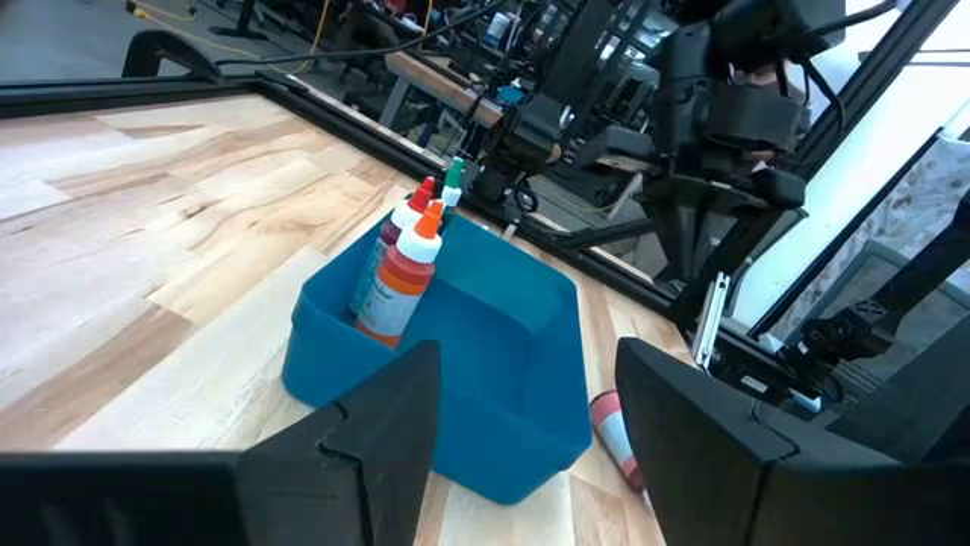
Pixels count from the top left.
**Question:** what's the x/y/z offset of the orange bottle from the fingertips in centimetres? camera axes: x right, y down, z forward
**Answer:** (-6.4, -2.2, 21.2)

